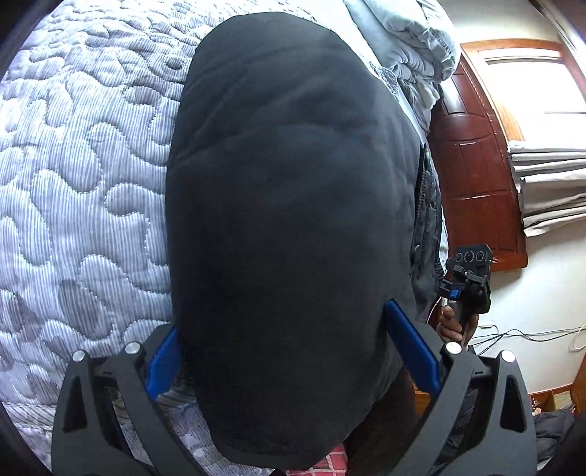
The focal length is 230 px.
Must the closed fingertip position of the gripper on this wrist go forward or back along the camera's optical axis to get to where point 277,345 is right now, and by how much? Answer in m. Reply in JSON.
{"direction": "back", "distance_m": 0.055}

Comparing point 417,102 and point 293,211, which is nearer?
point 293,211

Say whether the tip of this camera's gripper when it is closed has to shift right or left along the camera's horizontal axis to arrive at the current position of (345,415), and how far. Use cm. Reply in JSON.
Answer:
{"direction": "right", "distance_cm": 2.6}

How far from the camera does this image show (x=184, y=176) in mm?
79

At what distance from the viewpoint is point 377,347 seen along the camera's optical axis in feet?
0.324

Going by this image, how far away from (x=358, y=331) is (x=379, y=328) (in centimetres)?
1.7

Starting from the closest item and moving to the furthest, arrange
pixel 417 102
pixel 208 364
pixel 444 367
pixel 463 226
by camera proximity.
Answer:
pixel 444 367 → pixel 208 364 → pixel 417 102 → pixel 463 226

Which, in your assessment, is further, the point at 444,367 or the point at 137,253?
the point at 137,253

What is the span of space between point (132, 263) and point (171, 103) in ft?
0.313

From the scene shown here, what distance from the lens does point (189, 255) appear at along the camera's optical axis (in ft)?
0.252

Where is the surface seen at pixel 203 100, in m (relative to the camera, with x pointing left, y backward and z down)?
(0.041, -0.081, -0.063)

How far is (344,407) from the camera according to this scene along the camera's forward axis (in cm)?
8.6

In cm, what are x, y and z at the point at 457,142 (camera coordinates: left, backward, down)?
(-101.4, -102.4, -61.1)

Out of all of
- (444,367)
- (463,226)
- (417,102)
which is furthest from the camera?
(463,226)

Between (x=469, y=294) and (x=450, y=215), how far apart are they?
1.067 metres

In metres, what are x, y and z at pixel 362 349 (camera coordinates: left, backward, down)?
(-0.032, -0.093, 0.051)

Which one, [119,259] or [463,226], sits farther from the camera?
[463,226]

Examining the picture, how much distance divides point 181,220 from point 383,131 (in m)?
0.102

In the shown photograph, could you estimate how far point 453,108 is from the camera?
0.998 m

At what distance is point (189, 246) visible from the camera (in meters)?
0.077

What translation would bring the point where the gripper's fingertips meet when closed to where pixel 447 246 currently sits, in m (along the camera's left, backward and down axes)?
(-0.812, -0.864, -0.002)

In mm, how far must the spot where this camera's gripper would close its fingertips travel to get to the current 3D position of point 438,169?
1408

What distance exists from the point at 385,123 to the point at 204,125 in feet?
0.294

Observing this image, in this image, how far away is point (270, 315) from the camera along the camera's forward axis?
2.94 inches

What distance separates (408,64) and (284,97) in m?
1.123

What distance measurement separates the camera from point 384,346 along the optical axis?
0.102 meters

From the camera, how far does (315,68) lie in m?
0.078
